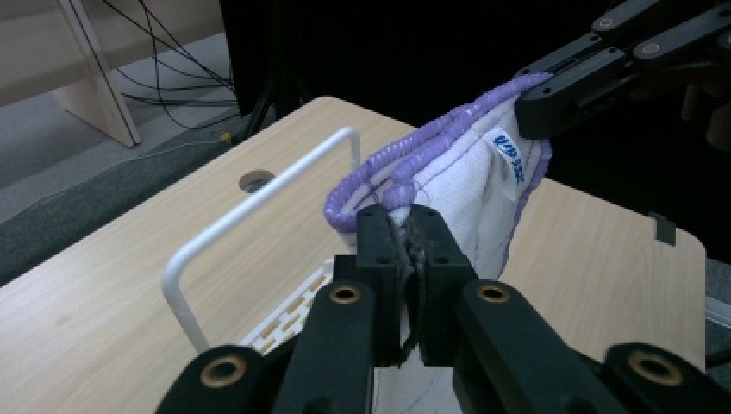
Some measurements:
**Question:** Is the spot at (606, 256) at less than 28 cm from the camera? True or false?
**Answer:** false

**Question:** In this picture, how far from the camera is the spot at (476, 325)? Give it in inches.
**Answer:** ~2.4 in

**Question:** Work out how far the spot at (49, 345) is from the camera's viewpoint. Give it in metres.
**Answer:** ~0.329 m

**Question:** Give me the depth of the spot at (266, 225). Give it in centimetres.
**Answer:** ~44.5 cm

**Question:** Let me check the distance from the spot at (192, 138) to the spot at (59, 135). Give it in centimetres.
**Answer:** ~58.1 cm

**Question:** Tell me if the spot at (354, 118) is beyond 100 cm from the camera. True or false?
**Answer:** false

